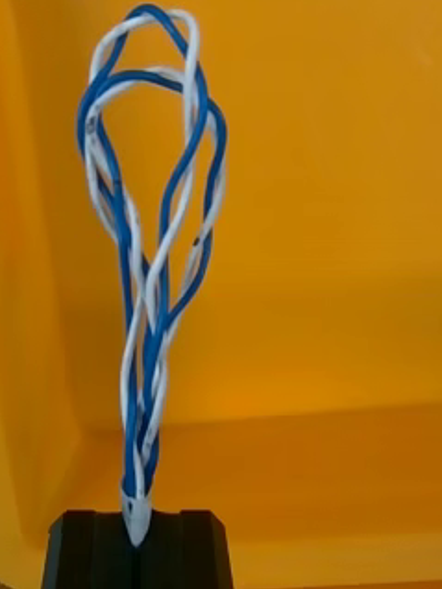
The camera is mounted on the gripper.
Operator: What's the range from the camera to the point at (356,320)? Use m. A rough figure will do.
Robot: 0.27 m
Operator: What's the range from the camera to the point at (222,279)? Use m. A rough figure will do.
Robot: 0.27 m
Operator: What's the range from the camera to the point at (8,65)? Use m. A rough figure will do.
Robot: 0.23 m
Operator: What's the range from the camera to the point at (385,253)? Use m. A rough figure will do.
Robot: 0.26 m
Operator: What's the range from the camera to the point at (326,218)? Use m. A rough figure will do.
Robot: 0.26 m
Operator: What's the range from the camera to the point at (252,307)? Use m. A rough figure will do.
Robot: 0.27 m
